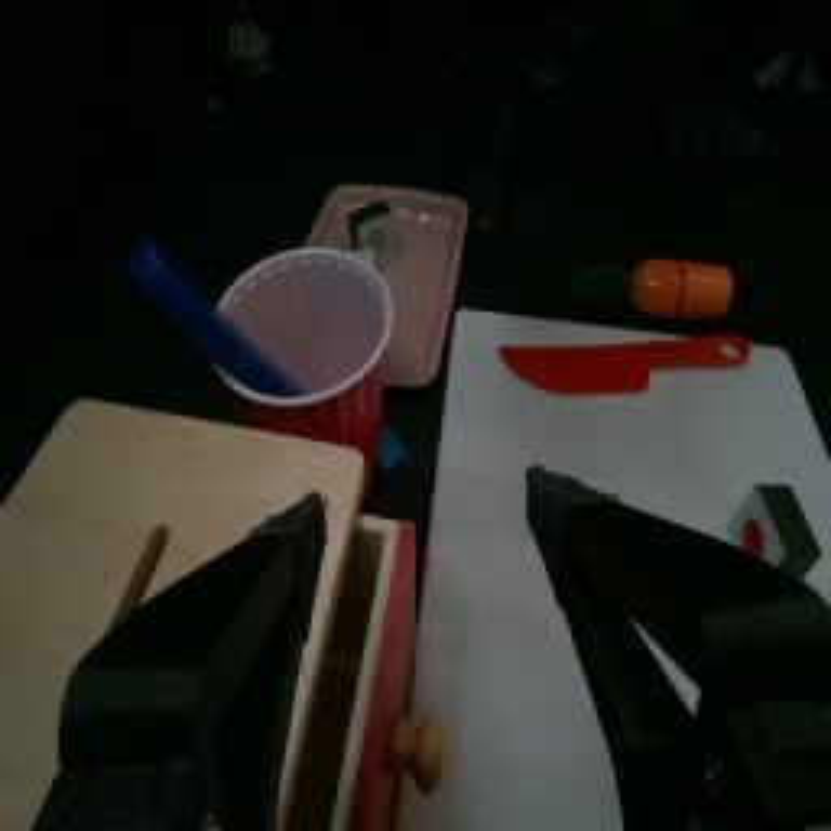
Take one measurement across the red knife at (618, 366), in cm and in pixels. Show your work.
Real size ≈ 16.7 cm
Endpoints: (515, 371), (748, 360)
Size in the image = √((748 − 515)² + (371 − 360)²) = 233 px
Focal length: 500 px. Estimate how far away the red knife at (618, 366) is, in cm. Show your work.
Depth = focal length × real size / size in the image = 500 × 16.7 / 233 = 35.8 cm
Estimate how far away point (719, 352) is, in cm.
35.7
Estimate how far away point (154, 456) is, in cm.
20.2
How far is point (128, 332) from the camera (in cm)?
39.4
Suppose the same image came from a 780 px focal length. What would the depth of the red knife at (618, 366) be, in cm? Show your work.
Depth = focal length × real size / size in the image = 780 × 16.7 / 233 = 55.9 cm
